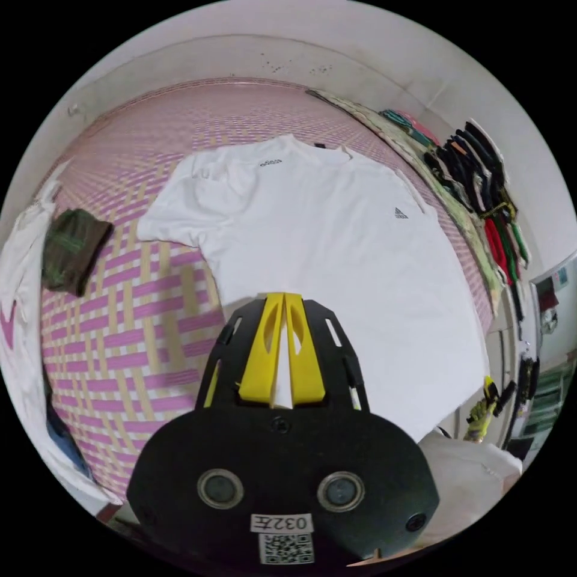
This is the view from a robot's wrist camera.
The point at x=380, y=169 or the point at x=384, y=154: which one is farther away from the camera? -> point at x=384, y=154
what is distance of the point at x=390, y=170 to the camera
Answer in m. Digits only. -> 0.412
